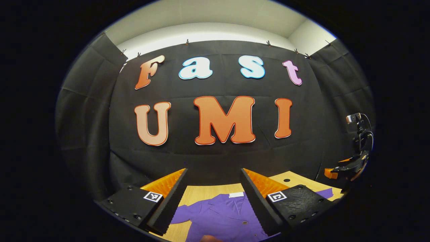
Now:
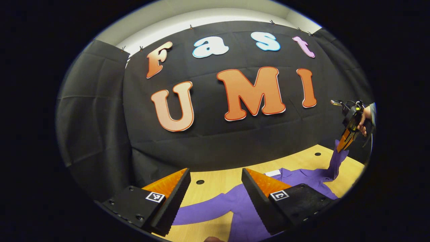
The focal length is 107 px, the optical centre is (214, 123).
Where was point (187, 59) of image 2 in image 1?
[173, 78]
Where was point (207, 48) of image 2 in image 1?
[193, 70]
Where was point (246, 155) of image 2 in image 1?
[212, 176]
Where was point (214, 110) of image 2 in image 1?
[187, 132]
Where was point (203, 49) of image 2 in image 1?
[189, 70]
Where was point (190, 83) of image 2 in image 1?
[169, 104]
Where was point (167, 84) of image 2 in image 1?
[150, 99]
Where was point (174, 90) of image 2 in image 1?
[154, 107]
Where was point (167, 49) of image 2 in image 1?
[158, 64]
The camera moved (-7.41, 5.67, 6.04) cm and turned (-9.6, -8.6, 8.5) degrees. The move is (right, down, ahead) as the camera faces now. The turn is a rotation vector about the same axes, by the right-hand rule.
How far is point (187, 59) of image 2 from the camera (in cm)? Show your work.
Same point in image 1: (173, 78)
Lens distortion: too large to triangulate
Estimated depth ≈ 57.7 cm
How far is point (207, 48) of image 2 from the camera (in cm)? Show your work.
Same point in image 1: (193, 70)
Lens distortion: too large to triangulate
Estimated depth ≈ 54.3 cm
